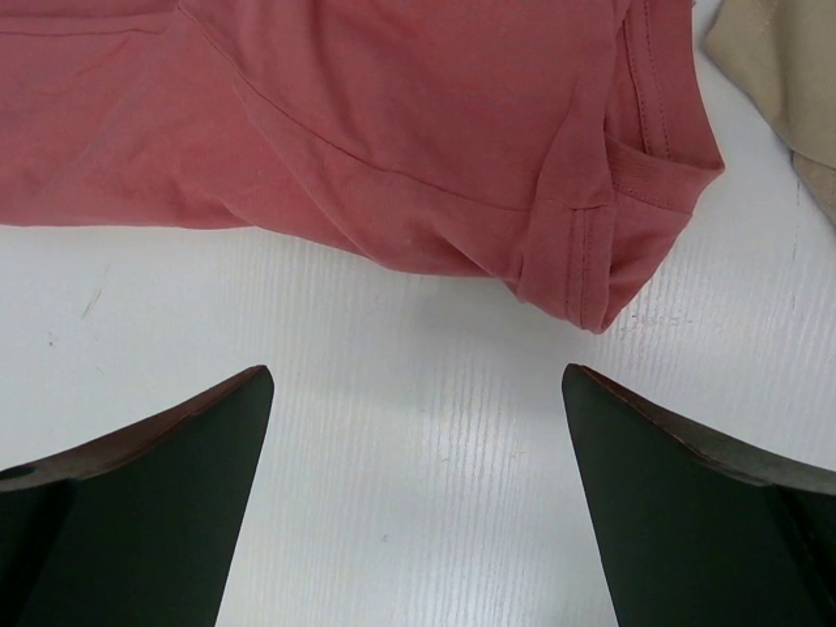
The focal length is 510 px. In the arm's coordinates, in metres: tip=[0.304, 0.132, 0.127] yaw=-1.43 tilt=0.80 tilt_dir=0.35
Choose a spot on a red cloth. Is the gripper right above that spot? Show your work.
Red cloth: at (517, 143)
Going straight down, the gripper lands at: (465, 332)
Error right in the image ≈ 0.025 m
Error up in the image ≈ 0.089 m
Image right, in the arm's axes = (cos(yaw), sin(yaw)) = (cos(-1.43), sin(-1.43)) = (0.140, -0.990)
Image up, in the arm's axes = (-sin(yaw), cos(yaw)) = (0.990, 0.140)
Move = error right × image right + error up × image up = 0.025 × (0.140, -0.990) + 0.089 × (0.990, 0.140) = (0.092, -0.012) m
Target = tip + move = (0.304, 0.132) + (0.092, -0.012) = (0.396, 0.120) m
Length of the move = √(0.092² + (-0.012)²) = 0.093 m
Lined up (within 0.02 m)? 0.093 ≥ 0.02, so no
